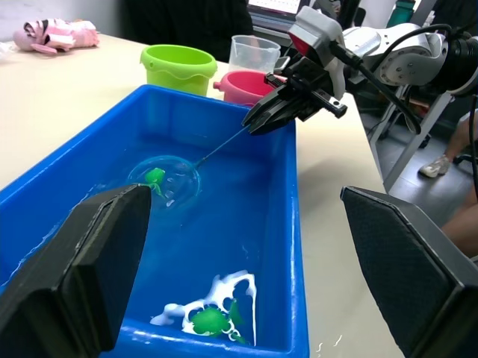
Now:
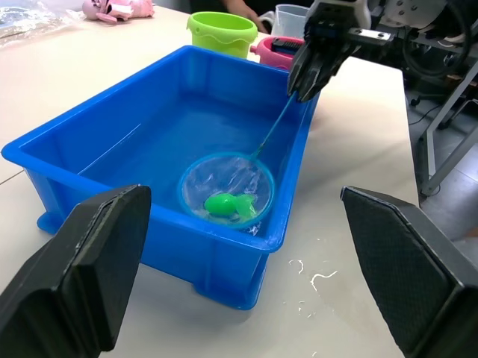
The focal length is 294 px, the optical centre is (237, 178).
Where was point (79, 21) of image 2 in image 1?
[10, 53]
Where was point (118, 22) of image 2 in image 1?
[58, 53]
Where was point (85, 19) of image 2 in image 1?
[18, 50]
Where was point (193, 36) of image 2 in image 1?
[147, 72]
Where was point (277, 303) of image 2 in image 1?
out of view
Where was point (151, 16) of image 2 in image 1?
[96, 46]
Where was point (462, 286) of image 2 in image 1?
on the gripper
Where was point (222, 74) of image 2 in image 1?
[185, 114]
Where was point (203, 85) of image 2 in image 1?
[164, 125]
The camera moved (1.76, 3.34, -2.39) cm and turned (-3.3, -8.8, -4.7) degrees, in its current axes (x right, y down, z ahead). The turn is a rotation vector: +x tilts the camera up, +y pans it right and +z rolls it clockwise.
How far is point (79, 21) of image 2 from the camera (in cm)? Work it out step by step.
In image 1: (10, 53)
Lens distortion: small
With the camera's turn undone = (10, 53) rotated by (3.3, 8.8, 4.7) degrees = (81, 30)
Disparity in y = 30 - 21 = 9 px, too small to triangulate
Estimated depth ≈ 62.0 cm
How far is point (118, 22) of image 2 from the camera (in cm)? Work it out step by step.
In image 1: (58, 53)
Lens distortion: small
With the camera's turn undone = (58, 53) rotated by (3.3, 8.8, 4.7) degrees = (122, 31)
Disparity in y = 31 - 22 = 9 px, too small to triangulate
Estimated depth ≈ 66.1 cm
